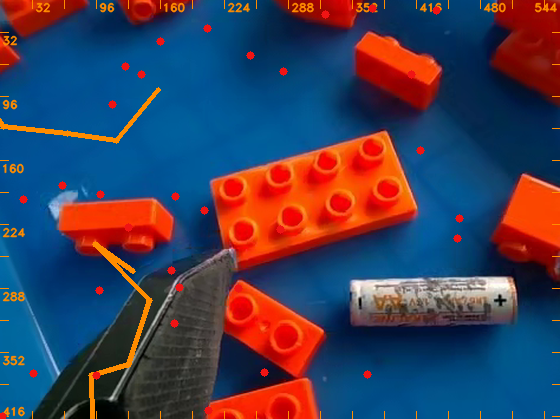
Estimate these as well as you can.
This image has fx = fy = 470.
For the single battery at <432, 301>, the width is 14mm.
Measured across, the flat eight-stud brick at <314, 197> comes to 32mm.
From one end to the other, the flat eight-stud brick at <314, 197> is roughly 63mm.
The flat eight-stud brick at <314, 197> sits 155mm from the camera.
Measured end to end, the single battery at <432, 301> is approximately 47mm.
